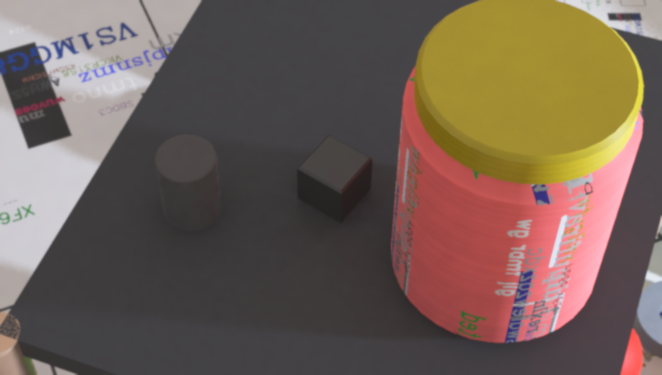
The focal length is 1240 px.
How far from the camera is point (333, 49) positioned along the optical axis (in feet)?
1.976

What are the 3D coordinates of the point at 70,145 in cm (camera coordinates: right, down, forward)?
(-23.7, -3.8, 113.1)

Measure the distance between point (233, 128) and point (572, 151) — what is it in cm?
20.3

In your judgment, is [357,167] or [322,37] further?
[322,37]

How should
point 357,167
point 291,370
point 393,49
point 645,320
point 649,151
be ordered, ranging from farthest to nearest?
point 645,320
point 393,49
point 649,151
point 357,167
point 291,370

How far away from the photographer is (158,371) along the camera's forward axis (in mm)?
495

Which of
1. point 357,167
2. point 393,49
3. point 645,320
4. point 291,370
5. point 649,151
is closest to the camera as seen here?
point 291,370

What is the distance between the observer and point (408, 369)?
0.497m

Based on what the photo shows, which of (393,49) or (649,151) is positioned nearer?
(649,151)

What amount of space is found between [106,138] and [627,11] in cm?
52.8

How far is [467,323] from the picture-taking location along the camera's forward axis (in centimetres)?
49.0

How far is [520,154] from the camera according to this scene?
16.20 inches

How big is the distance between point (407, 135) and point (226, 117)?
0.151 m

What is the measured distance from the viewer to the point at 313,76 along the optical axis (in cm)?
59.2

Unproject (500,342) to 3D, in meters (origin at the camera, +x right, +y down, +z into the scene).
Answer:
(0.068, 0.063, 0.504)

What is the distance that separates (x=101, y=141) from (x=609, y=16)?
51.3 centimetres

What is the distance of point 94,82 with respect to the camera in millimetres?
1178

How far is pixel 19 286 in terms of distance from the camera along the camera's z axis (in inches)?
40.90

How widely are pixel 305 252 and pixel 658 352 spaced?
21.75 inches

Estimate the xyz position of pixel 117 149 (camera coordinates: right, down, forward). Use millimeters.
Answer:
(-97, -17, 563)

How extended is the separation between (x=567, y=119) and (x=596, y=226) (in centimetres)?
5.0

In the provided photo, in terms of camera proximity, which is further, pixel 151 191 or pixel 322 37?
pixel 322 37

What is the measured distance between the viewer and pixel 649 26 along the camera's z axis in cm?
122.9
